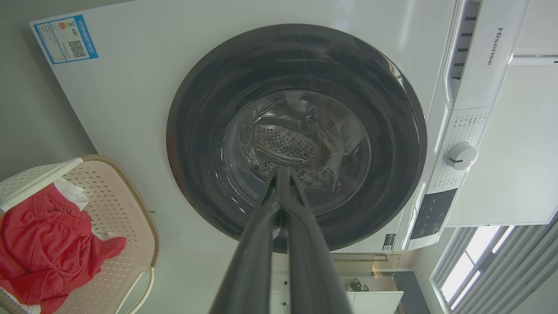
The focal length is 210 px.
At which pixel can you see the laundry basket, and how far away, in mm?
(117,205), 426 mm

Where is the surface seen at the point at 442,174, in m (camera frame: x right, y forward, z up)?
(0.365, 0.465, -0.017)

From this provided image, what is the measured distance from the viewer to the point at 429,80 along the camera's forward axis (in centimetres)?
33.3

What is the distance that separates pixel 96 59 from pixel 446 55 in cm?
60.2

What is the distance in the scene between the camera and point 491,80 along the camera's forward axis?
1.191 feet

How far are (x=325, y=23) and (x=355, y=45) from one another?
0.056 meters

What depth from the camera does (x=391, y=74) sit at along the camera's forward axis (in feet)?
1.058

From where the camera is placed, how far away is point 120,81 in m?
0.388

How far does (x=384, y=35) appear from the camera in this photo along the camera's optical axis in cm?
30.8

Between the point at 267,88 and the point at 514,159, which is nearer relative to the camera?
the point at 267,88

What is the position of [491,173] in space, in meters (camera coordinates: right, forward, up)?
(0.515, 0.494, -0.015)

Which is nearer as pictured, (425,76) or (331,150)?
(425,76)

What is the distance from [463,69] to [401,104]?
5.42 inches

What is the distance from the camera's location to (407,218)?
1.738 ft

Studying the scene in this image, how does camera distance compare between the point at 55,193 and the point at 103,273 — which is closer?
the point at 55,193

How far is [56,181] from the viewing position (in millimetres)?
360

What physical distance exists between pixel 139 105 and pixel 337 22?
386mm

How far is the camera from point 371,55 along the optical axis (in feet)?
1.030
